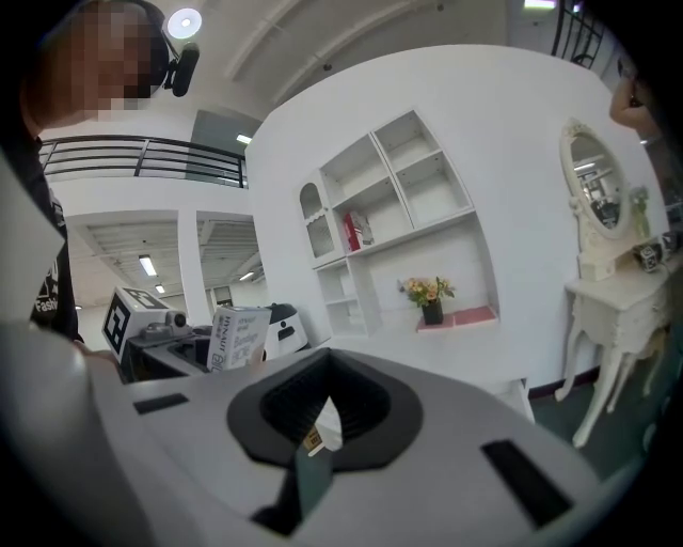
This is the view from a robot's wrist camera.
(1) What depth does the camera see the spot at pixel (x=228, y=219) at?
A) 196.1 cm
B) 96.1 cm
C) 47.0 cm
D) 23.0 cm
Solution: A
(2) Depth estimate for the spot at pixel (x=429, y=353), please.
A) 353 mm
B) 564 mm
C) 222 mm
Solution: B
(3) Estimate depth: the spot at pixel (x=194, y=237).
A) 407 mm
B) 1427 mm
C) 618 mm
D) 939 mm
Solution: B
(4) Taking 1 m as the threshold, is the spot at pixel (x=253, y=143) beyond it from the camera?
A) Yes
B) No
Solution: A
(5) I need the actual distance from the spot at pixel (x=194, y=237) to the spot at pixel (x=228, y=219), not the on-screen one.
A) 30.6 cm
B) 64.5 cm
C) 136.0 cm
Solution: B
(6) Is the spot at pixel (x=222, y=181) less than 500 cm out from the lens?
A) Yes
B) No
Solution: A
